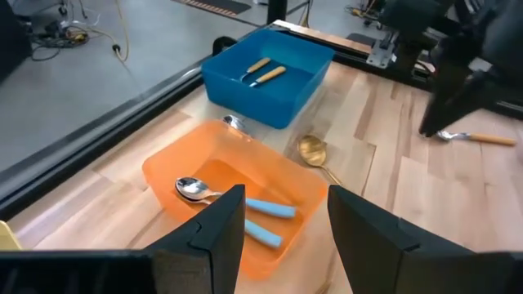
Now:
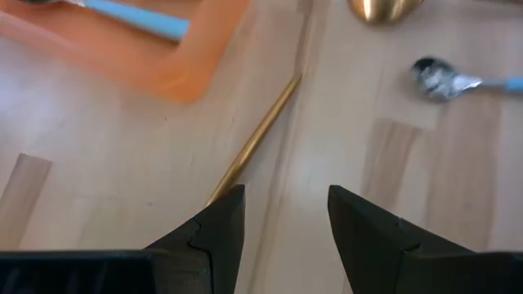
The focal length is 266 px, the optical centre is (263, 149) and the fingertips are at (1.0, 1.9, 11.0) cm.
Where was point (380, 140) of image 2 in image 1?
out of view
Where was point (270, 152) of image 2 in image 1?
out of view
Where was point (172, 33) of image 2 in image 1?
[272, 244]
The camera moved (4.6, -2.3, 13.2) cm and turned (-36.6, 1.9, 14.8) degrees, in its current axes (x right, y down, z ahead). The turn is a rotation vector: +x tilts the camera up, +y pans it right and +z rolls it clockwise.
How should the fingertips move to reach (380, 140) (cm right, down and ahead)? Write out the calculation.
Match in image 1: out of view, so can't triangulate
Estimated depth ≈ 17.5 cm
Right of the camera = (x - centre x) · depth / focal length = (380 - 263) · 17.5 / 266 = 7.7 cm
Down from the camera = (y - centre y) · depth / focal length = (140 - 149) · 17.5 / 266 = -0.6 cm
From the fingertips = (right, down, depth) - fingertips = (7.7, -0.6, 17.5) - (1.0, 1.9, 11.0) = (6.7, -2.5, 6.5) cm
Would closing now pinch that exact spot? no
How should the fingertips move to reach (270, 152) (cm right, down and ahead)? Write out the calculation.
Match in image 1: out of view, so can't triangulate
Estimated depth ≈ 17.3 cm
Right of the camera = (x - centre x) · depth / focal length = (270 - 263) · 17.3 / 266 = 0.5 cm
Down from the camera = (y - centre y) · depth / focal length = (152 - 149) · 17.3 / 266 = 0.2 cm
From the fingertips = (right, down, depth) - fingertips = (0.5, 0.2, 17.3) - (1.0, 1.9, 11.0) = (-0.5, -1.7, 6.3) cm
Would closing now pinch that exact spot? no
